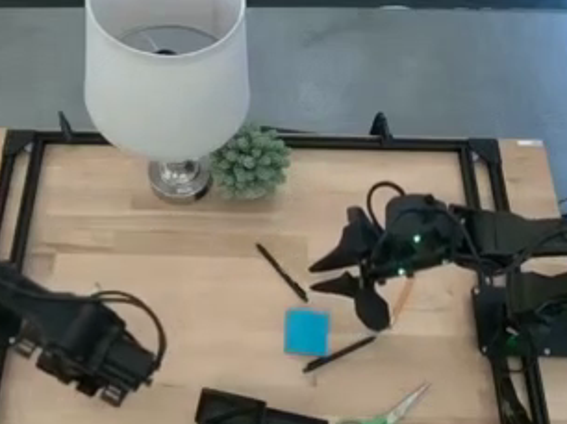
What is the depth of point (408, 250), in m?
0.803
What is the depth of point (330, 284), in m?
0.856
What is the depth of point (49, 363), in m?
0.859
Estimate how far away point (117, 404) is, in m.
0.854
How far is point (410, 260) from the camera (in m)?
0.803
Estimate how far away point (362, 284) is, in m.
0.831
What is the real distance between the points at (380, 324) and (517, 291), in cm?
26.8
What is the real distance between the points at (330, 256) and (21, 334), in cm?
46.6
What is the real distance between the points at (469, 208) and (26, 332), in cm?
64.2
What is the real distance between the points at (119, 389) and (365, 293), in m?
0.380
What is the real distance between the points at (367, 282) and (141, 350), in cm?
32.6
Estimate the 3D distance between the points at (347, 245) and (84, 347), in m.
0.363
